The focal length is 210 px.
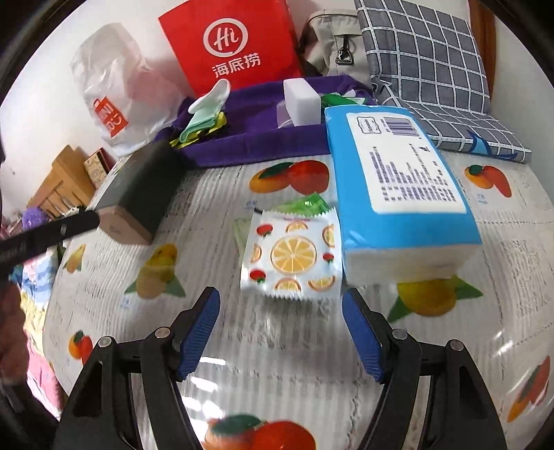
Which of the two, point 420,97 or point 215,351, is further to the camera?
point 420,97

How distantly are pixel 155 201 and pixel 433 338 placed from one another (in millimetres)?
292

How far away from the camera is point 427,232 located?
91 mm

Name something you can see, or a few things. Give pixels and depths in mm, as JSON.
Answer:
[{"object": "fruit-print sachet", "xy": [294, 256], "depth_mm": 134}, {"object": "green packet", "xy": [305, 204], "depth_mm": 163}, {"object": "blue tissue pack", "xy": [398, 187], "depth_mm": 108}]

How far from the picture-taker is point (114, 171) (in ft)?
1.275

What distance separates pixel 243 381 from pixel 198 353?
6.6 cm

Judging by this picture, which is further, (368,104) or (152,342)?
(368,104)

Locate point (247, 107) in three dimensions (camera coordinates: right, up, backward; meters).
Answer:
(-0.064, 0.238, -0.344)

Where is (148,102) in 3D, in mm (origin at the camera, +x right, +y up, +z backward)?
(-269, 268, -306)

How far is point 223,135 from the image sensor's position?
0.899 feet

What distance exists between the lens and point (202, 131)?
262mm

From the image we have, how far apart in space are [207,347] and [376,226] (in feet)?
0.459

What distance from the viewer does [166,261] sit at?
192 millimetres

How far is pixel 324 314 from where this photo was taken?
134 mm

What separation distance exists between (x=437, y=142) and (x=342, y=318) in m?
0.224

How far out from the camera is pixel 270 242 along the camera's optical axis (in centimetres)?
14.1

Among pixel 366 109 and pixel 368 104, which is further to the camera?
pixel 368 104

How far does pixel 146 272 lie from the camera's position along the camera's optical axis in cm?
19.0
